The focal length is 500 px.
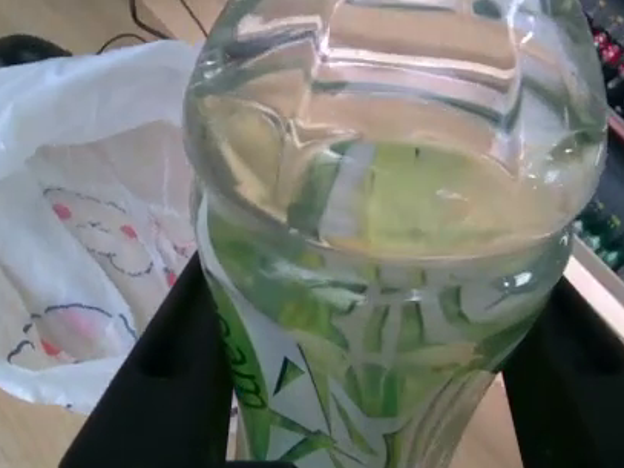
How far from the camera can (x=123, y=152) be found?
0.429 metres

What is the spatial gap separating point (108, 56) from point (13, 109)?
0.077 metres

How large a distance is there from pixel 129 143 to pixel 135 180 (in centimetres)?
3.6

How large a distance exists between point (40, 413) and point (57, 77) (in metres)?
0.201

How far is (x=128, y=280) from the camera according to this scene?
1.129 ft

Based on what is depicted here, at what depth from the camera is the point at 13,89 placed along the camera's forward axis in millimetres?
305

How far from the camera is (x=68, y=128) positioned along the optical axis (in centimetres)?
35.4

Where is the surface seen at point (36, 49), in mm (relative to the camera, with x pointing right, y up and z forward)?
(-223, 149, 417)

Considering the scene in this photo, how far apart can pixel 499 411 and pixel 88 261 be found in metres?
0.444

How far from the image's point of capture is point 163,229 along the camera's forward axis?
0.408m

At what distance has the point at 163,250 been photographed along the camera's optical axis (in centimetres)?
38.9

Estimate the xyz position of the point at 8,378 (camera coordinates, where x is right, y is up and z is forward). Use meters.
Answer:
(-0.133, -0.063, 0.223)

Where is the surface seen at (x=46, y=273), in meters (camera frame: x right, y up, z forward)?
(-0.156, -0.024, 0.301)

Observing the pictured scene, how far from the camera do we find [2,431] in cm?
23.2

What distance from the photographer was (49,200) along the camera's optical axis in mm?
349

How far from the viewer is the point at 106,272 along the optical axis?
0.337 meters
